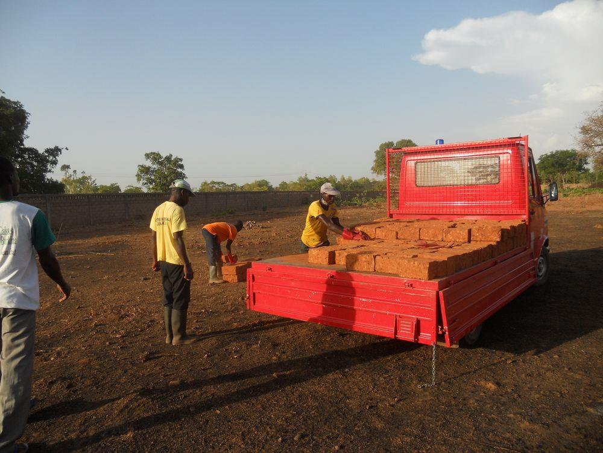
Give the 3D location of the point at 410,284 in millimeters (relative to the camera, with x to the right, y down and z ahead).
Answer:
(855, 457, 3289)

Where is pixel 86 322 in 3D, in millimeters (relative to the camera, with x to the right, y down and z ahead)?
(-2715, 1215, 5285)

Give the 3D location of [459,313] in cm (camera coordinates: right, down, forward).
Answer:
(127, 69, 336)

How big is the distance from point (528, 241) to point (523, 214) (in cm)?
37

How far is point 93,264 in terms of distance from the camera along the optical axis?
32.5 ft

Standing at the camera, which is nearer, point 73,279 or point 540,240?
point 540,240

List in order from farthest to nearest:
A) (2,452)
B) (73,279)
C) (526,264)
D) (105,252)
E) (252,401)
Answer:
(105,252) > (73,279) > (526,264) > (252,401) > (2,452)

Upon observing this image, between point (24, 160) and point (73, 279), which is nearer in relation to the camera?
point (73, 279)

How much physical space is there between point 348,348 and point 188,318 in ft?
7.42

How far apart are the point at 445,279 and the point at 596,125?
3796cm

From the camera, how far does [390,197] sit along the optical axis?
6.57 metres

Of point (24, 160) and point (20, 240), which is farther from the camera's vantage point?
point (24, 160)

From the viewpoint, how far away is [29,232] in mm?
2576

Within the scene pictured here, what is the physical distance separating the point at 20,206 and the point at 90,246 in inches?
459

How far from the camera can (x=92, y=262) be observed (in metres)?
10.2

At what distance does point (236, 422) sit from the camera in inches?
113

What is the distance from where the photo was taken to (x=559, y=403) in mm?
3064

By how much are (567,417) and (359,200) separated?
33.1m

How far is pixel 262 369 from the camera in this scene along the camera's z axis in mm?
3727

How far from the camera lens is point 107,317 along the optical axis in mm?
5469

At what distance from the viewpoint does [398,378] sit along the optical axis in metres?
3.53

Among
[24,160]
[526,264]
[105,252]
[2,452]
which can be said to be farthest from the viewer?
[24,160]

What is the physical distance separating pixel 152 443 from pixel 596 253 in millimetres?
10236
